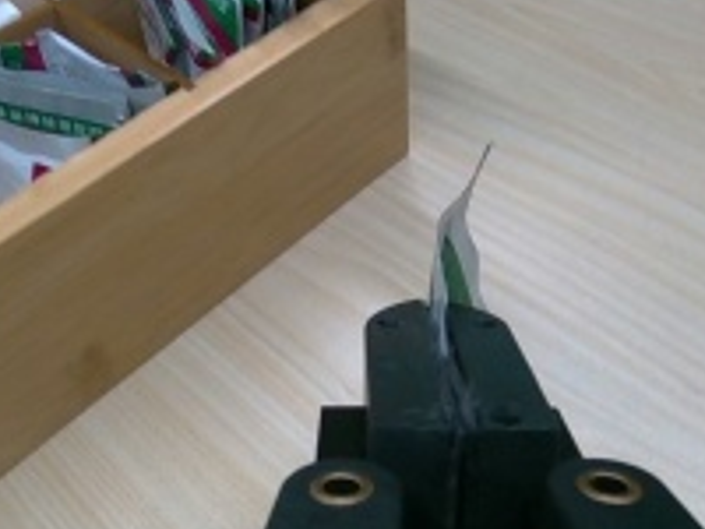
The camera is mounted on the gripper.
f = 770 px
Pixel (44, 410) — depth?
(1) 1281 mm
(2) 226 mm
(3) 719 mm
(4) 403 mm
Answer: (2) 226 mm
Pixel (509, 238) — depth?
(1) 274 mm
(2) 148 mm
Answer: (1) 274 mm
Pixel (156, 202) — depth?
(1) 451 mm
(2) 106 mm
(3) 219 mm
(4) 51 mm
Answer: (3) 219 mm
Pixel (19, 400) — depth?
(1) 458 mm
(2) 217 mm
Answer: (2) 217 mm
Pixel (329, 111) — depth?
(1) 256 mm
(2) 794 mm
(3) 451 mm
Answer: (1) 256 mm
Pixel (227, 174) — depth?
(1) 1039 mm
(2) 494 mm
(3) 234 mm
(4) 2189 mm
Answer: (3) 234 mm
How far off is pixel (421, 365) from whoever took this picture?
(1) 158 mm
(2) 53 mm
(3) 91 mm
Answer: (3) 91 mm
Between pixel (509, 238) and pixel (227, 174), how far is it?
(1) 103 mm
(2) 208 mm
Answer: (1) 103 mm
